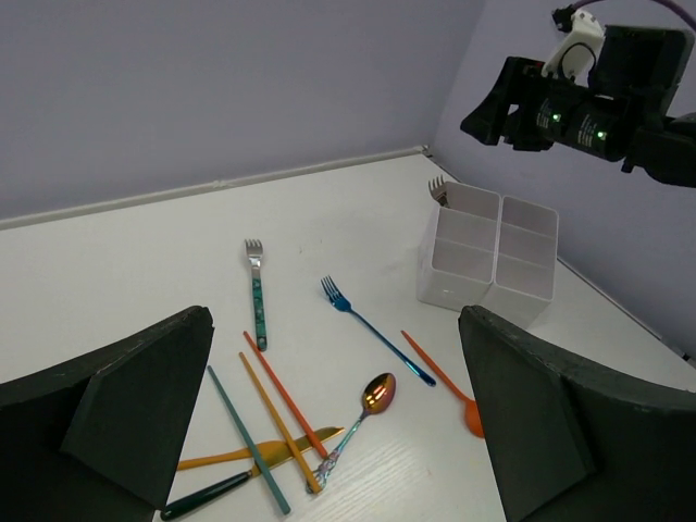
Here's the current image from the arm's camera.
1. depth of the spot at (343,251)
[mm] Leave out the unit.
700
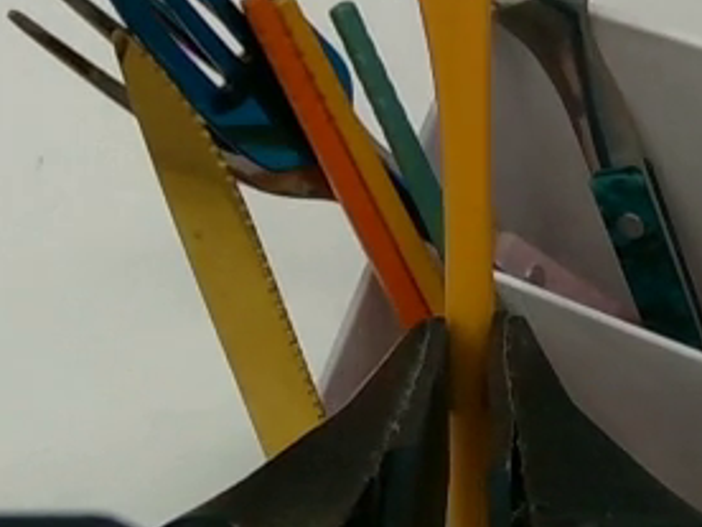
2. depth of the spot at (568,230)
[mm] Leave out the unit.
212
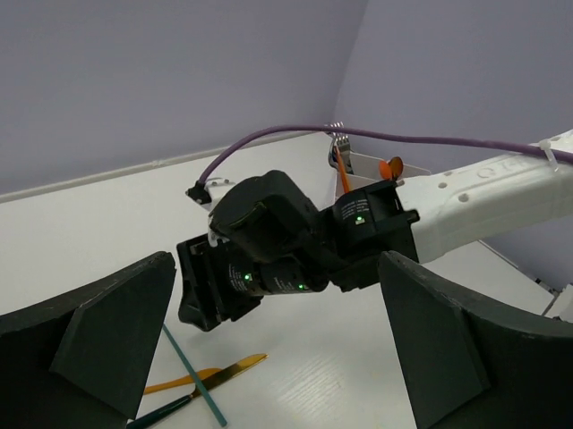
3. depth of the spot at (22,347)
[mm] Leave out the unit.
69
